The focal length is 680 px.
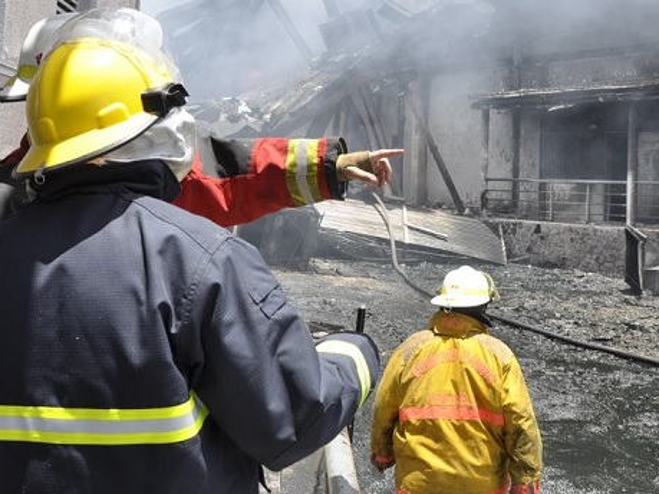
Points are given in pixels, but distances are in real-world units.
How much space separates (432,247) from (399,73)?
7006 millimetres

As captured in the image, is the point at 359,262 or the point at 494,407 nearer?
the point at 494,407

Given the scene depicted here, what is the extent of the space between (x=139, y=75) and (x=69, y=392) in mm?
532

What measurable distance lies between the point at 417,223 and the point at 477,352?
12230 millimetres

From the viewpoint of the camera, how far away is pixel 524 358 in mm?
6861

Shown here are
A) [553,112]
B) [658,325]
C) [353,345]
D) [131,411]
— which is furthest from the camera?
[553,112]

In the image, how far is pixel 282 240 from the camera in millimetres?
12213

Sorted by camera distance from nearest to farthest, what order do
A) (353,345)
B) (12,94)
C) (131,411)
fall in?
(131,411) < (353,345) < (12,94)

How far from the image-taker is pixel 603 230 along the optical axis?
525 inches

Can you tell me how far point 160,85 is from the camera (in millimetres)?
1206

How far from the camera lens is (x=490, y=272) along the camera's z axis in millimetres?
13128

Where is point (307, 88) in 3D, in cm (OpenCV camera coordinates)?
(-60, -453, 1952)

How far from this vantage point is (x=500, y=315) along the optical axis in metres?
8.61

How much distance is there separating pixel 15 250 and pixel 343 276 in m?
10.7

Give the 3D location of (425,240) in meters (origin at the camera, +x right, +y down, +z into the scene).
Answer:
(2.01, -0.13, 14.10)

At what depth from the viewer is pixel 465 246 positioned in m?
14.2

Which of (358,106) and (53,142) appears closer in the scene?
(53,142)

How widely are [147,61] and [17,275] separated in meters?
0.43

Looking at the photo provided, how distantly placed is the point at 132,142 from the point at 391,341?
635 centimetres

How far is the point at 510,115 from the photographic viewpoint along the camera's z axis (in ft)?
59.3

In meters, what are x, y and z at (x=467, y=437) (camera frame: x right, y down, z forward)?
(0.51, 0.70, 2.49)

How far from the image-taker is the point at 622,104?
15460 mm

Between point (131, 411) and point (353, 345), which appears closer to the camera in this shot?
point (131, 411)
